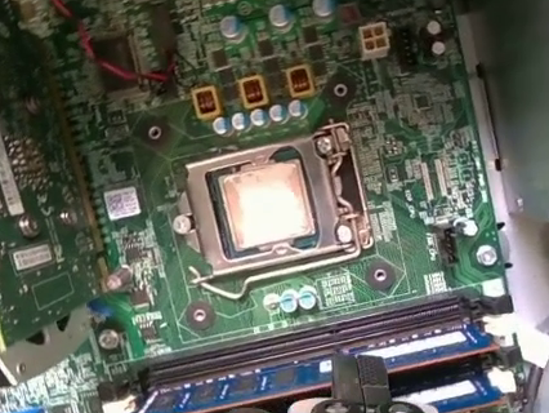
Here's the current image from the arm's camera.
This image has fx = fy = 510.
> How far does the processor socket at (264, 203) sit from the blue strip at (226, 391)?
Approximately 7 centimetres.
> What's the depth to pixel (349, 400)?
Roughly 13 centimetres from the viewpoint.
> What's the depth of the processor socket at (264, 203) in this frame?
Roughly 20 centimetres from the viewpoint.
